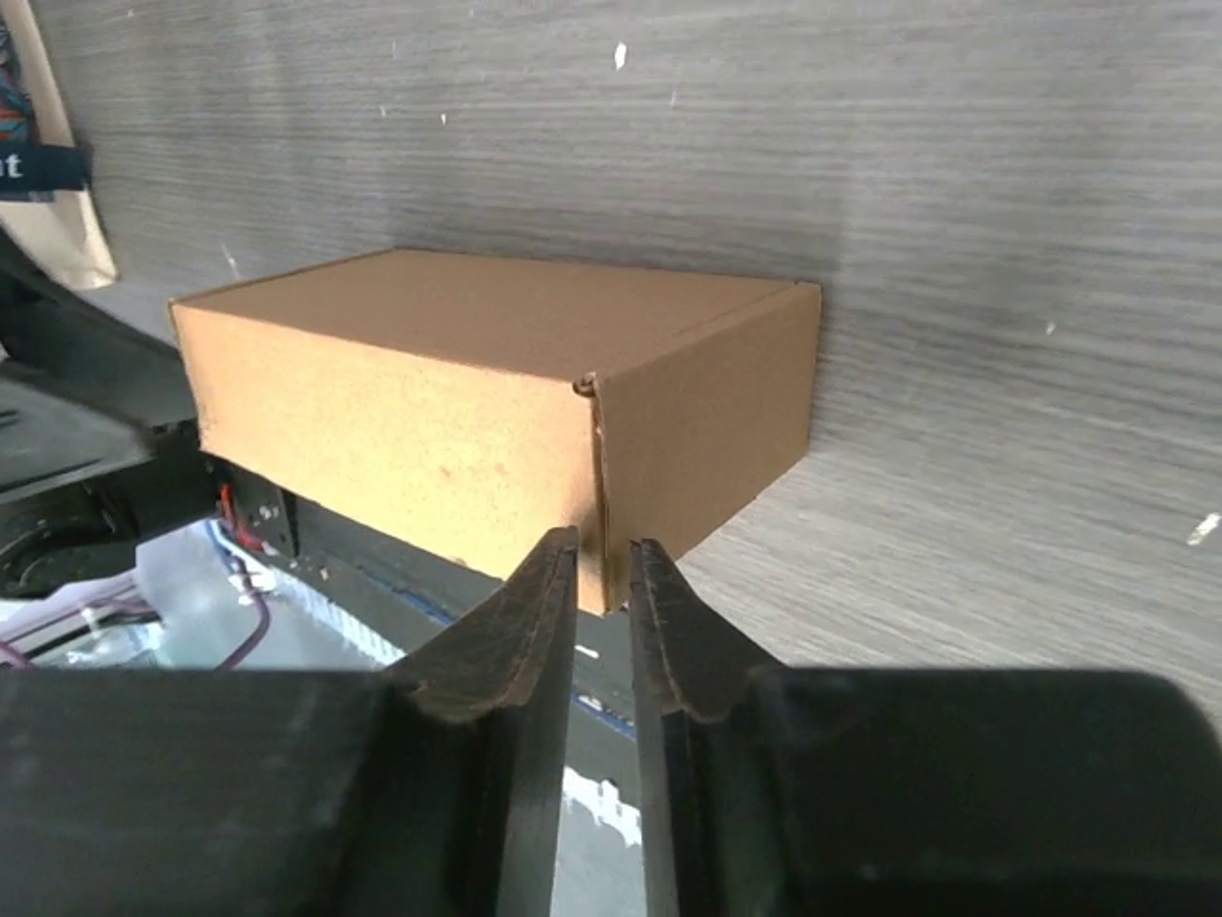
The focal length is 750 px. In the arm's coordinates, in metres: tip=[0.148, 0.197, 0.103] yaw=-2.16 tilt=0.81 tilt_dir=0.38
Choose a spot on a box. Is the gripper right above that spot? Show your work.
Box: at (464, 402)
Spot straight below the gripper: (690, 494)
Error right in the picture ≈ -0.033 m
Error up in the picture ≈ 0.024 m
Picture right, in the arm's axes = (cos(yaw), sin(yaw)) = (cos(-2.16), sin(-2.16)) = (-0.556, -0.831)
Picture up, in the arm's axes = (-sin(yaw), cos(yaw)) = (0.831, -0.556)
Move = error right × picture right + error up × picture up = -0.033 × (-0.556, -0.831) + 0.024 × (0.831, -0.556) = (0.038, 0.014) m
Target = tip + move = (0.148, 0.197) + (0.038, 0.014) = (0.186, 0.211) m
Distance to move = √(0.038² + 0.014²) = 0.040 m
Lined up (within 0.02 m)? 0.040 ≥ 0.02, so no
